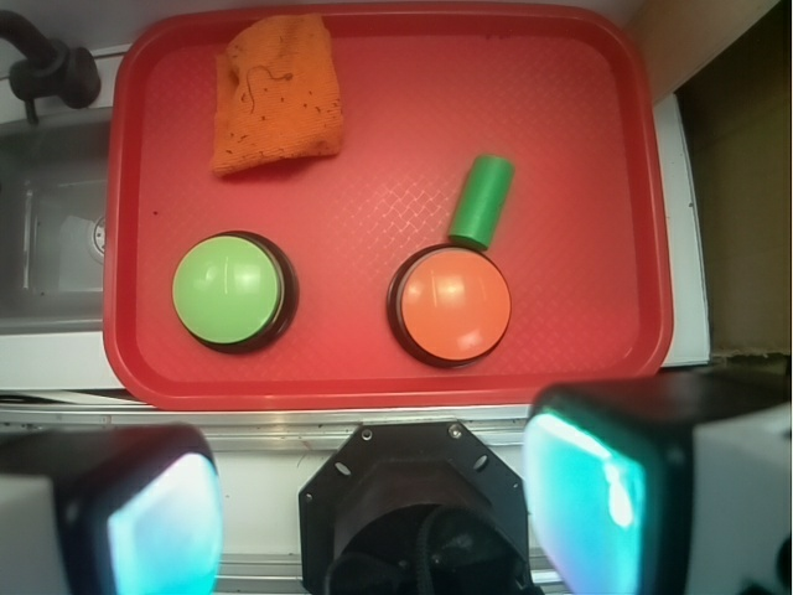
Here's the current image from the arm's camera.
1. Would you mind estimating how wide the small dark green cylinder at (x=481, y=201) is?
Roughly 3.0 cm
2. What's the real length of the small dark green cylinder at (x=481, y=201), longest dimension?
Roughly 6.5 cm
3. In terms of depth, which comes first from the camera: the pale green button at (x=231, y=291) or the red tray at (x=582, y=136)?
The pale green button
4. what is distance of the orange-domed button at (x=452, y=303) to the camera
Roughly 26.9 cm
